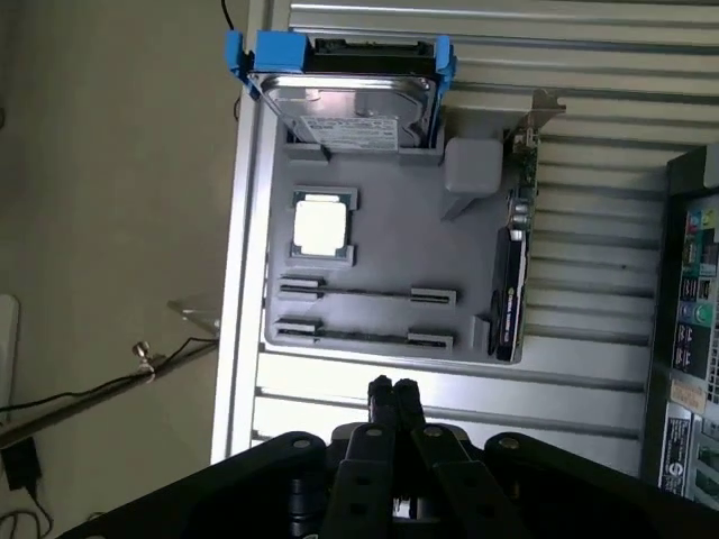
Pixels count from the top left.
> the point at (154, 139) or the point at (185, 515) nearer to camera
the point at (185, 515)
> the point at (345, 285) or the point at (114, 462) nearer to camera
the point at (345, 285)
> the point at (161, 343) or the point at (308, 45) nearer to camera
the point at (308, 45)
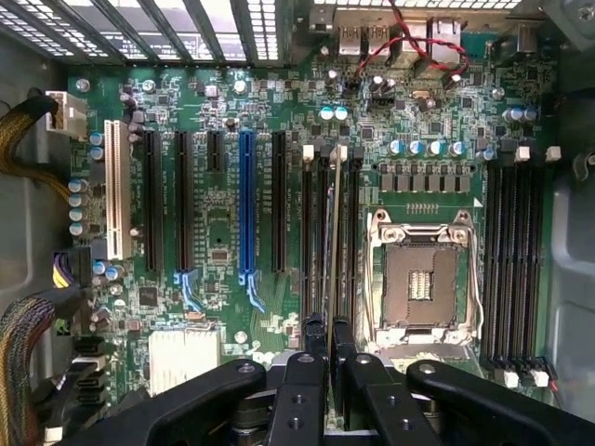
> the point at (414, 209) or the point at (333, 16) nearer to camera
the point at (333, 16)
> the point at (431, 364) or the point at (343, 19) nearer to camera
the point at (431, 364)
